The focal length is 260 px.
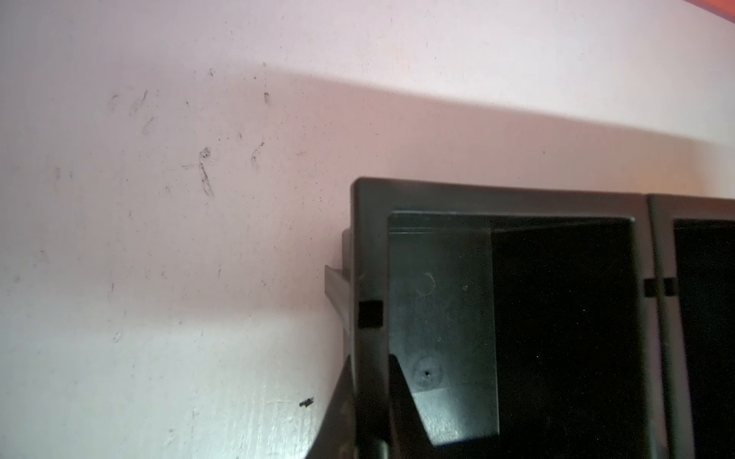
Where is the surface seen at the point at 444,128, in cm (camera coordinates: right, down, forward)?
(5.0, -5.9, 16.8)

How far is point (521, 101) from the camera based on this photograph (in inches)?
7.34

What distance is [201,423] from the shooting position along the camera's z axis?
12.3 cm

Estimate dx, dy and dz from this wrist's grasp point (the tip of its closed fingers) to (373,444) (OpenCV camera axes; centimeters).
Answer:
(0.2, -0.4, -3.6)

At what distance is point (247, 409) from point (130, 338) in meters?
0.06

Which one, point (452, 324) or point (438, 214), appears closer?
point (438, 214)

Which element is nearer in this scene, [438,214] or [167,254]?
[438,214]

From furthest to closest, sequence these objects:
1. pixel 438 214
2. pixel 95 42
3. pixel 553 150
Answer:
1. pixel 553 150
2. pixel 95 42
3. pixel 438 214

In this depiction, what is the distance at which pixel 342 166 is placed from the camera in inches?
5.84

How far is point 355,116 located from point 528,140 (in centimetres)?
12.8

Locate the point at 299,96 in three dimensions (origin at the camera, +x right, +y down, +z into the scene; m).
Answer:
(-0.038, -0.068, 0.145)

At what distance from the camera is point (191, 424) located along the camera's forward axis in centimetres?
12.2

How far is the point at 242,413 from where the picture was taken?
0.419 ft

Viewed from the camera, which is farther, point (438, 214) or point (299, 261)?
point (299, 261)

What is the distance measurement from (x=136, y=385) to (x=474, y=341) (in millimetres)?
177

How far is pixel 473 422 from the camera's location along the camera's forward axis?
0.16 meters

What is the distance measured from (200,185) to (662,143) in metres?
0.36

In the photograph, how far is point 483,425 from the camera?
0.520ft

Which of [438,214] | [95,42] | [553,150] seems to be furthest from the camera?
[553,150]

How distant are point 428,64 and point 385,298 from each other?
0.509 feet

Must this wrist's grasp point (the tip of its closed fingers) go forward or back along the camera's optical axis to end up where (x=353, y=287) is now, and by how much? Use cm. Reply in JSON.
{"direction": "back", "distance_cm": 2.3}

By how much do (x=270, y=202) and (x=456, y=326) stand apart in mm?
129

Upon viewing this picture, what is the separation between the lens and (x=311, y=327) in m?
0.14

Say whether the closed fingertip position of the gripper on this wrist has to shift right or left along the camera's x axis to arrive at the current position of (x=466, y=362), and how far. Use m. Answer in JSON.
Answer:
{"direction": "right", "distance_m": 0.061}

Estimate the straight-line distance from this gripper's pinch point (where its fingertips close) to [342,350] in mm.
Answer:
52

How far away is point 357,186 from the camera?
2.87 inches

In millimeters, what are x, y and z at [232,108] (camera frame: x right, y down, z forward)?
(-71, -58, 135)
